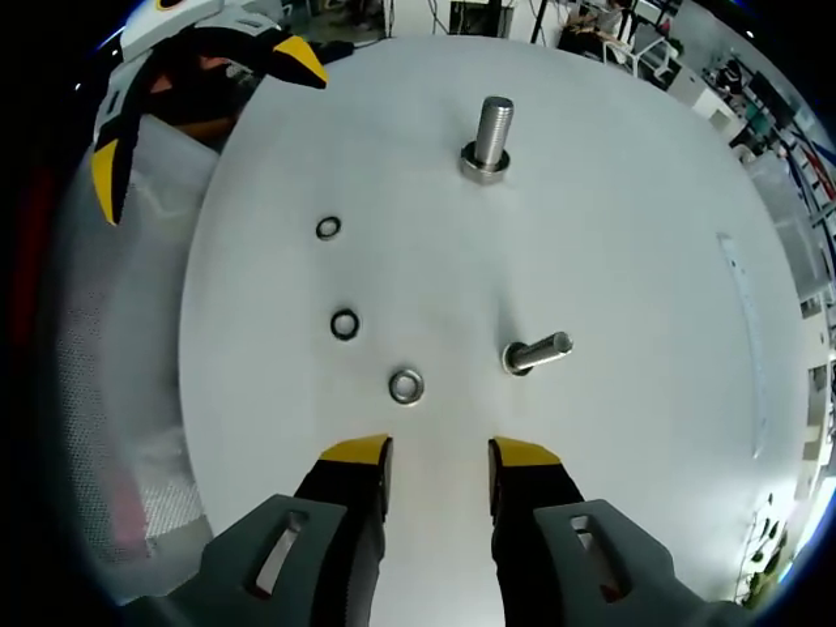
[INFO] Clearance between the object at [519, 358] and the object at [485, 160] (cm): 11
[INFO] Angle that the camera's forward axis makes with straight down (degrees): 16
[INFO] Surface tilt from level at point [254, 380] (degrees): 0
